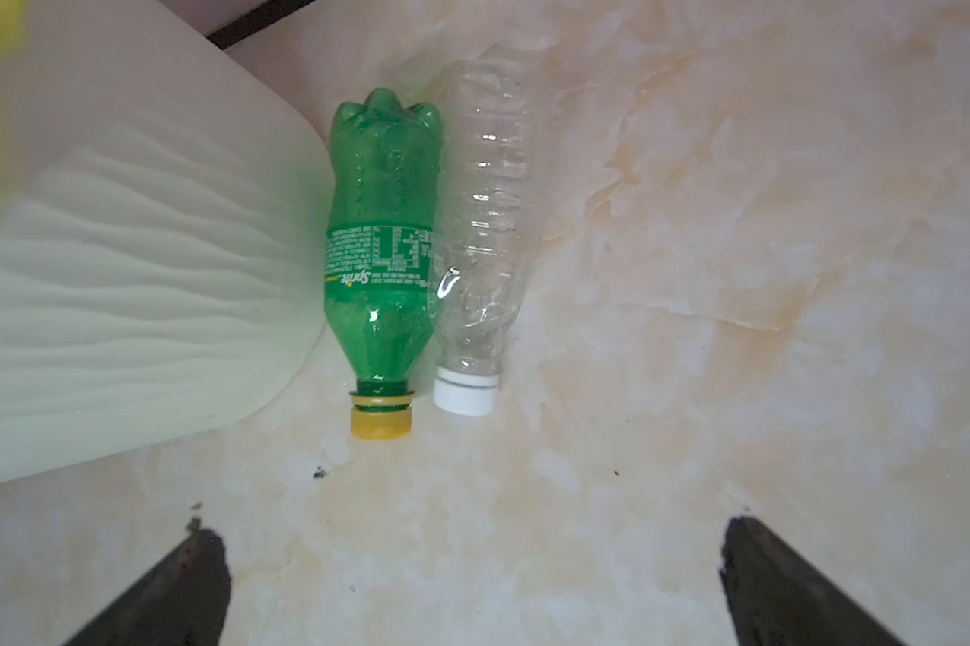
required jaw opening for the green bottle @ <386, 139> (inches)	2.0
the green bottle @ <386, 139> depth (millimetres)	252
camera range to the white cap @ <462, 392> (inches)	9.5
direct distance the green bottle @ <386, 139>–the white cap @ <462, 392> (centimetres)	12.0
